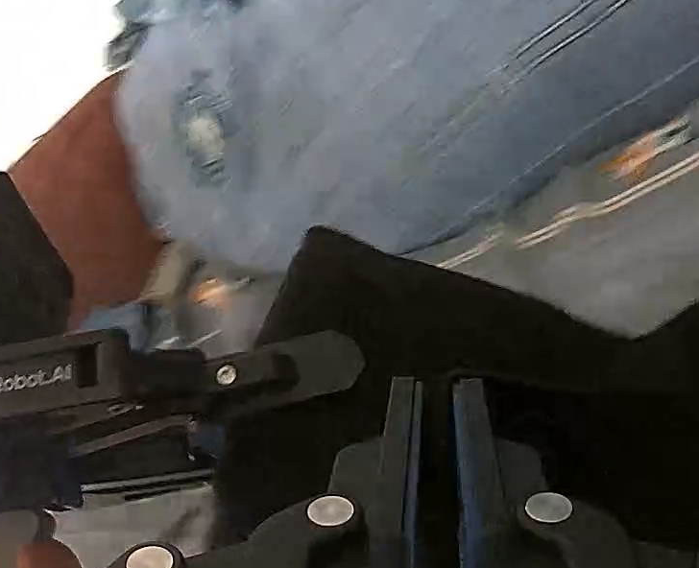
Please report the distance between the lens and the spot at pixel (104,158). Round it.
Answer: That's 40 in.
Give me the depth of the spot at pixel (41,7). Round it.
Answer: Roughly 43 in.
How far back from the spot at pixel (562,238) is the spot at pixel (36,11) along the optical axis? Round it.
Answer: Around 29 in, I think.
